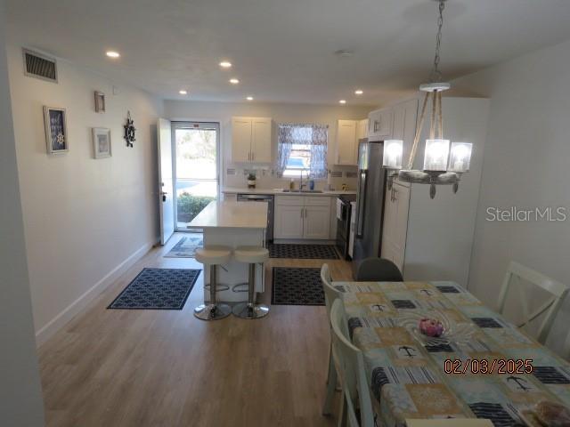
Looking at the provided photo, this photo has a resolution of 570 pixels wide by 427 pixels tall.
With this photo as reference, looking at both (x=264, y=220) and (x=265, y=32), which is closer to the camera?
(x=265, y=32)

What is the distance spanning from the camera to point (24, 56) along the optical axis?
8.98 ft

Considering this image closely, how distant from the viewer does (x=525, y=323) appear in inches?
88.8

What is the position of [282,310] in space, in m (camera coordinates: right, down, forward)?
(-0.02, 1.01, 3.74)

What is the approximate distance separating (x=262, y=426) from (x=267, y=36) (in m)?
2.49

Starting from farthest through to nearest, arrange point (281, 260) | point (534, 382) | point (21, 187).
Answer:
point (281, 260), point (21, 187), point (534, 382)

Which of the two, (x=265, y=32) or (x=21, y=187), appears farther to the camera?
(x=21, y=187)

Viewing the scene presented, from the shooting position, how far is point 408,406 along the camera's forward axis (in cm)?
132

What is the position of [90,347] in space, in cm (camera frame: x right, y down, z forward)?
(-161, 111, 295)

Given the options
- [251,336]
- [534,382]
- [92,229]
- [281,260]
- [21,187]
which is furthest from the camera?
[281,260]

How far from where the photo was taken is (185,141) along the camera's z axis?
651 cm

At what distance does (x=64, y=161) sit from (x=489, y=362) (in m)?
3.53

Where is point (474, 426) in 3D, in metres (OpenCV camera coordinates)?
(0.62, 0.69, 1.16)

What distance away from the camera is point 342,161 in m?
6.13

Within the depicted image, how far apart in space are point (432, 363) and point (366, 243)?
279 centimetres

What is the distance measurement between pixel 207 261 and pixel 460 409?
97.9 inches

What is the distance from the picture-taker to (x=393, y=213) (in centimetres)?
375

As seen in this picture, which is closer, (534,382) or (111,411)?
(534,382)

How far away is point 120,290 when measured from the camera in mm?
4070

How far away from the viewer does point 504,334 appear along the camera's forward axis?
184 cm

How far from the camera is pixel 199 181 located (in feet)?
21.7

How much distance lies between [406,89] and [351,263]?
250cm

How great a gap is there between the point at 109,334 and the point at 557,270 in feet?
11.7
